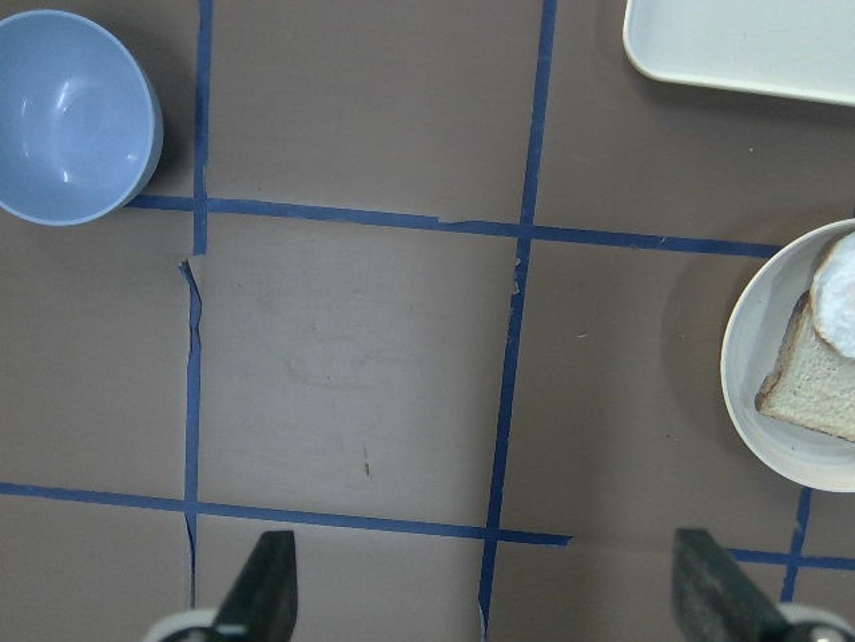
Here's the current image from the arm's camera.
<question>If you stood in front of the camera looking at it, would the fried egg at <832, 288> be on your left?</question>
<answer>yes</answer>
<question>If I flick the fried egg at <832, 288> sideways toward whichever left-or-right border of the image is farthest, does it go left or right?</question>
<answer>left</answer>
